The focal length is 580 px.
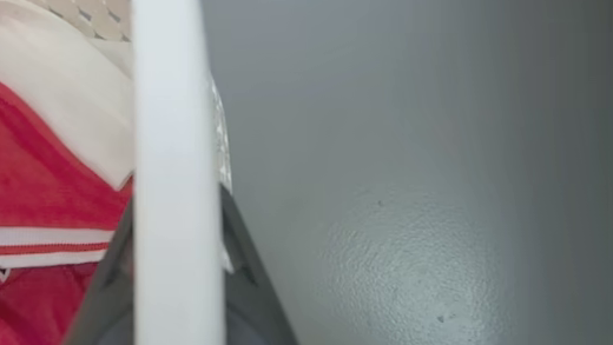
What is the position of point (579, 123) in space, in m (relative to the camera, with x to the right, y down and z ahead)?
(0.092, -0.017, 0.228)

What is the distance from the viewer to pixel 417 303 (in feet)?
0.724

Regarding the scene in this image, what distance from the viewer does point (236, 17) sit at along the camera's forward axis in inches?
9.32

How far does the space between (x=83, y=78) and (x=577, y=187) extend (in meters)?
0.171

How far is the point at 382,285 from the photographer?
0.727 ft

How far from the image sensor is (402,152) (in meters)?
0.228

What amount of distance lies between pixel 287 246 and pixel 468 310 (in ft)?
0.212

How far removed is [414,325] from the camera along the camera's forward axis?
0.721 feet

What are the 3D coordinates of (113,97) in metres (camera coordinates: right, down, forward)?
(-0.059, -0.024, 0.172)

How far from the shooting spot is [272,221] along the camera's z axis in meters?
0.224

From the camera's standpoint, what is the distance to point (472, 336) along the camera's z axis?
219mm

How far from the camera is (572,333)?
0.219 m

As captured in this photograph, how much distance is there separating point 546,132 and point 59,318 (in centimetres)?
17.8

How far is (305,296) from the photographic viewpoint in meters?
0.220

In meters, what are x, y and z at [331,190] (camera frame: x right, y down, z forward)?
(0.009, 0.007, 0.226)

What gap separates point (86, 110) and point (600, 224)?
17.5 centimetres

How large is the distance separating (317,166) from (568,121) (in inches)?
3.40

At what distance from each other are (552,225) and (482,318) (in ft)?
0.130
